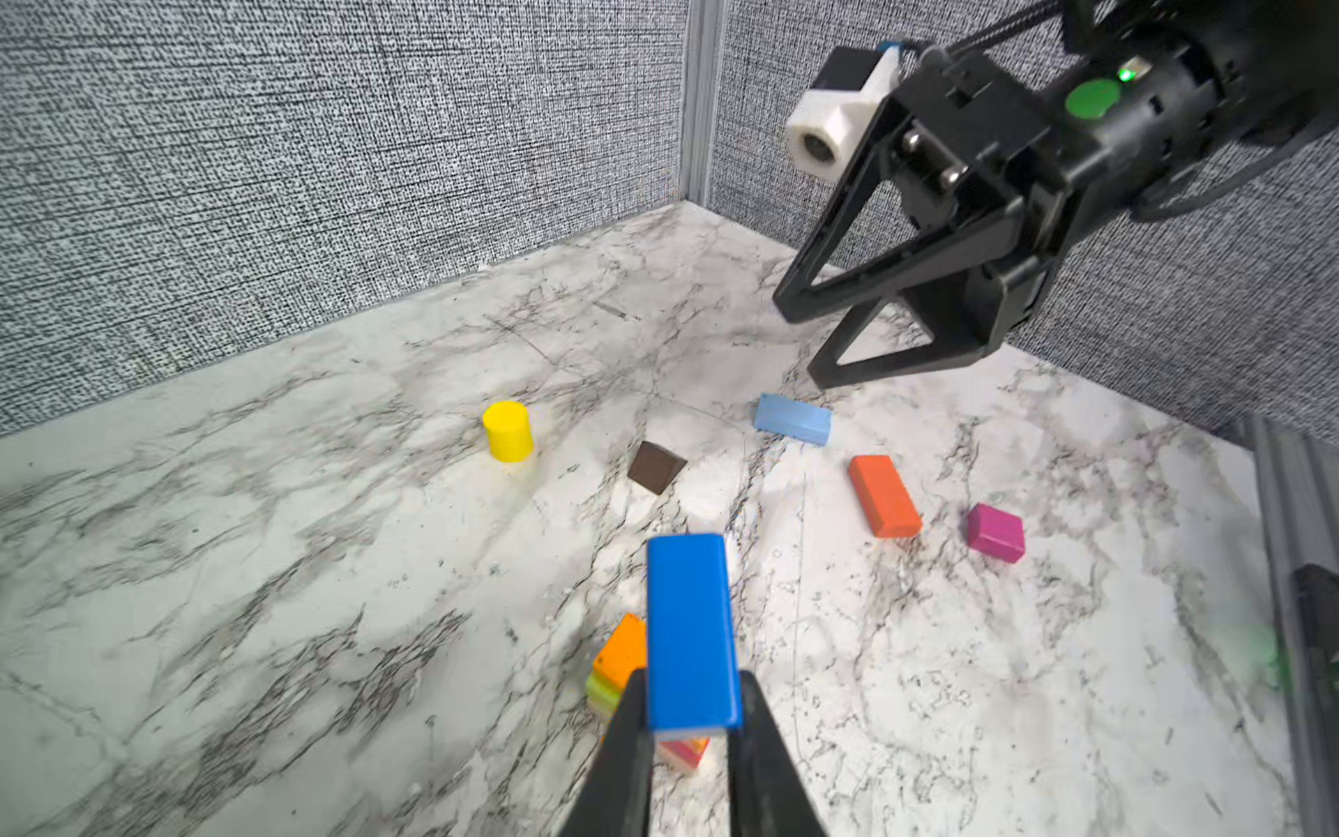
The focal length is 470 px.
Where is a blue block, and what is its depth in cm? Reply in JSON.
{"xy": [690, 626], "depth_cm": 8.0}
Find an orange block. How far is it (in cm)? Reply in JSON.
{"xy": [890, 510], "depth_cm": 32.4}
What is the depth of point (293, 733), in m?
0.217
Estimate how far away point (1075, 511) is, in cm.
36.0
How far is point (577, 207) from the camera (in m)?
0.629
